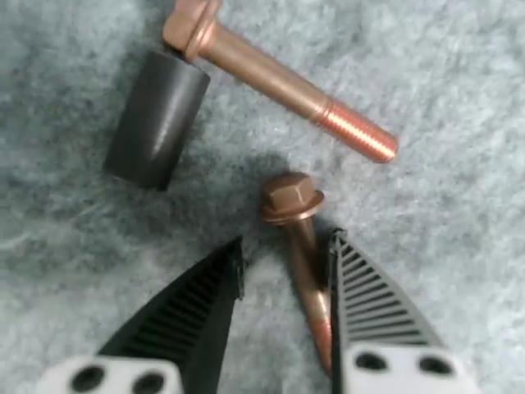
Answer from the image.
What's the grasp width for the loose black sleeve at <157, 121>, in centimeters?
1.8 cm.

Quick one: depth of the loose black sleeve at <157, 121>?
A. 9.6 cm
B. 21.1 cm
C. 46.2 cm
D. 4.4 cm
A

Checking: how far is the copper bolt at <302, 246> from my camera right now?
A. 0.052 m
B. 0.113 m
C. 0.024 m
B

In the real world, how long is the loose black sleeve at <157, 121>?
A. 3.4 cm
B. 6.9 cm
A

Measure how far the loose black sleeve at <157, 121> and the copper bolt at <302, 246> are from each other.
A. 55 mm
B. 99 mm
A

